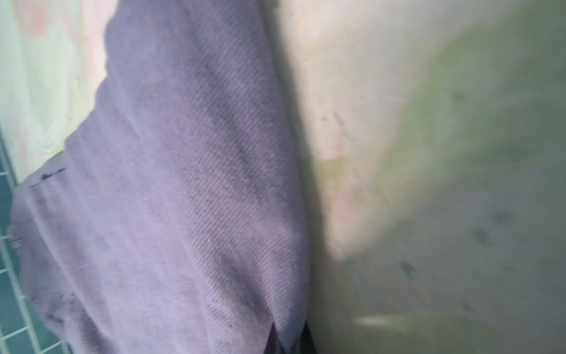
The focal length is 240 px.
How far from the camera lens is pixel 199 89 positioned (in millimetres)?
72

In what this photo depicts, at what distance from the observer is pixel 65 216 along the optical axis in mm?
188

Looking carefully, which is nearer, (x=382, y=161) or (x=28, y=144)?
(x=382, y=161)

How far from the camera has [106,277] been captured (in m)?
0.166

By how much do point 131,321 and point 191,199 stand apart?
0.128m

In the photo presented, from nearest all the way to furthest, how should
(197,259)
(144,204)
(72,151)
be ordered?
1. (197,259)
2. (144,204)
3. (72,151)

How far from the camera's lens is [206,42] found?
7.0 centimetres

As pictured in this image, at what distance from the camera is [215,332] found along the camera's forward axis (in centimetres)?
9.6

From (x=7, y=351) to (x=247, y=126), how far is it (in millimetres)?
773

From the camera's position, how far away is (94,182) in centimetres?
14.5

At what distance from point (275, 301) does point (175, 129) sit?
0.064m

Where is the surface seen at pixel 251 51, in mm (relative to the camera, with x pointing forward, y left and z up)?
(71, 9, 34)

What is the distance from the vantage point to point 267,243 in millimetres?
80

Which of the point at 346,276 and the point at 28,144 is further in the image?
the point at 28,144

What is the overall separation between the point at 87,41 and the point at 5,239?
0.609 meters

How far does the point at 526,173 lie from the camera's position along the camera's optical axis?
1.97 inches

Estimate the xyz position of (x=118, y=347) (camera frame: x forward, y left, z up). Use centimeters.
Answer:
(18.3, 13.2, -12.9)
